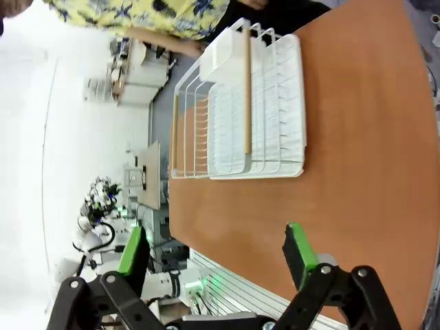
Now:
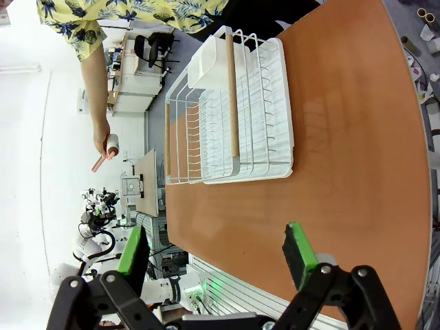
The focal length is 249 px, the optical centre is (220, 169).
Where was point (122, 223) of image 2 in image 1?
[122, 214]
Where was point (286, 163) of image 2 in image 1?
[297, 163]
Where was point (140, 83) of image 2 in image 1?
[147, 74]
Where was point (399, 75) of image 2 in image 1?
[417, 80]
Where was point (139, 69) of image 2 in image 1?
[147, 59]
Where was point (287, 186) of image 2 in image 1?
[296, 186]
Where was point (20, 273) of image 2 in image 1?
[18, 261]
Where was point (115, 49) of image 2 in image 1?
[123, 39]
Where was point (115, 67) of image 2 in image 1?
[122, 56]
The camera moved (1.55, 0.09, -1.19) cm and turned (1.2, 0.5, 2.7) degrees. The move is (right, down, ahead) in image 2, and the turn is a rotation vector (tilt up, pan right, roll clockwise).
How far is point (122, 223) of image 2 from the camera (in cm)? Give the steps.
Same point in image 1: (122, 214)
Lens distortion: too large to triangulate
Depth by eye ≈ 290.8 cm
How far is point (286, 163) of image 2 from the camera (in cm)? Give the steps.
Same point in image 1: (297, 163)
Lens distortion: small
With the camera's turn undone = (297, 163) rotated by (-1.2, -0.5, -2.7) degrees = (294, 165)
Disparity in x = 294 - 286 = 8 px, too small to triangulate
Depth by eye ≈ 49.5 cm
